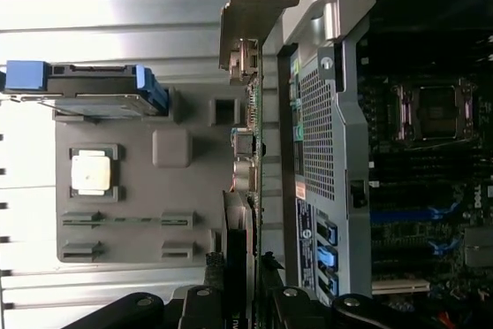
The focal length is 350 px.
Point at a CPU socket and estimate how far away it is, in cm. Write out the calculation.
Location: (434, 107)
Edges: (397, 112), (472, 110)
Size in pixels = √((472 − 397)² + (112 − 110)²) = 75 px
True size ≈ 8.7 cm
Distance from the camera = focal length × true size ÷ size in pixels = 350 × 8.7 ÷ 75 = 40.6 cm
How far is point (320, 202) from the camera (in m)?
0.31
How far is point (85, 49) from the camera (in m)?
0.41
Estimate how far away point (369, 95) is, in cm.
39.4
